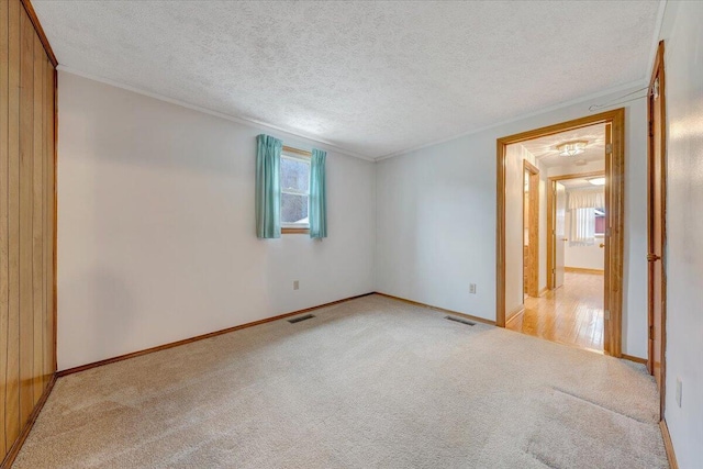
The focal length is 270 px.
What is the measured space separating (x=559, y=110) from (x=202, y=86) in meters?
3.32

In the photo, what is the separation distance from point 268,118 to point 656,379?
13.0ft

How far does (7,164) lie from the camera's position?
50.6 inches

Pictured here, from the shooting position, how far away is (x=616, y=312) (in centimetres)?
228

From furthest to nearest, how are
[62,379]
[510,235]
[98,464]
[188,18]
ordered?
1. [510,235]
2. [62,379]
3. [188,18]
4. [98,464]

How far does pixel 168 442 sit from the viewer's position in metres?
1.36

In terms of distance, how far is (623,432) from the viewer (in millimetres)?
1416

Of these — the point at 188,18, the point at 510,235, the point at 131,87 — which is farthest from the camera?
the point at 510,235

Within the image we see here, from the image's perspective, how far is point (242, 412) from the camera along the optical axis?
1590 mm

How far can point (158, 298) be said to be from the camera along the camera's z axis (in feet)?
7.93

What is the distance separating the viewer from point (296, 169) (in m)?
3.57

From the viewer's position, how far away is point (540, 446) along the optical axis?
4.36ft

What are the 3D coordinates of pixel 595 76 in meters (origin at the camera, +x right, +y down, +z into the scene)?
(1.94, -1.25, 2.12)

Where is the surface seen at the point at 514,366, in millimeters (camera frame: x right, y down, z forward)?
(1295, 1047, 2125)

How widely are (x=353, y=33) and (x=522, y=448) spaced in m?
2.46

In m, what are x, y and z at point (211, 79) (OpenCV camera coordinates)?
(-1.13, -1.25, 2.16)

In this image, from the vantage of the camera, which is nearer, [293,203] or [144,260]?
[144,260]

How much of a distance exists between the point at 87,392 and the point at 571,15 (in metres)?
3.78

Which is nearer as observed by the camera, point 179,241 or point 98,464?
point 98,464

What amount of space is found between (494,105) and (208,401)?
341 centimetres

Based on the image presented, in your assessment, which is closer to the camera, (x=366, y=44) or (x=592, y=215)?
(x=366, y=44)

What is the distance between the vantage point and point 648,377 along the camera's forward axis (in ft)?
6.38

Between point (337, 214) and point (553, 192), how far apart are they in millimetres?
4057
